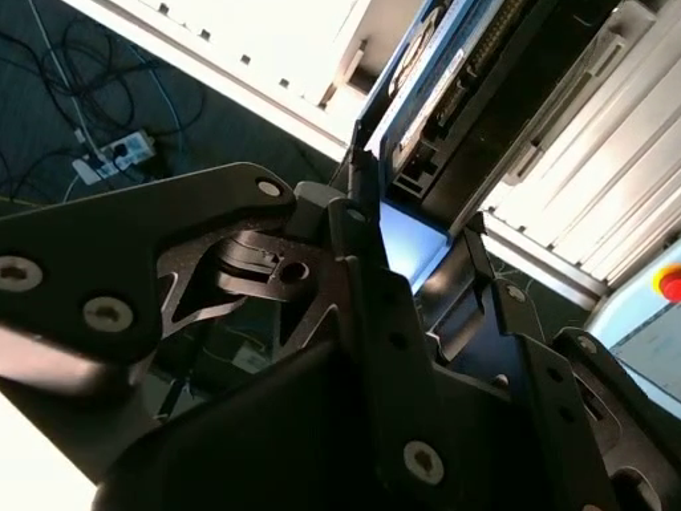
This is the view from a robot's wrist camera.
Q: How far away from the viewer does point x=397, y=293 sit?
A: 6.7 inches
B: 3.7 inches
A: B
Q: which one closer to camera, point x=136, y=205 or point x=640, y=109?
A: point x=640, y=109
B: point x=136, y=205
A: B
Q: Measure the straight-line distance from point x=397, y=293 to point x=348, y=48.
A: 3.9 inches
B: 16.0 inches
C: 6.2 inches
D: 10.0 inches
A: B
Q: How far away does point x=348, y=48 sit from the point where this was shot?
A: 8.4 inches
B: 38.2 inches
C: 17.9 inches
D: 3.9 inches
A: C
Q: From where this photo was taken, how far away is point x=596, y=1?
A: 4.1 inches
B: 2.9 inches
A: A
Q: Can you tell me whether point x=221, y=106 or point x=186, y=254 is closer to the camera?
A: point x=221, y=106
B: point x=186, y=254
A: B
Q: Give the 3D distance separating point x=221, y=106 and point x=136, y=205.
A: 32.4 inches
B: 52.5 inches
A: B
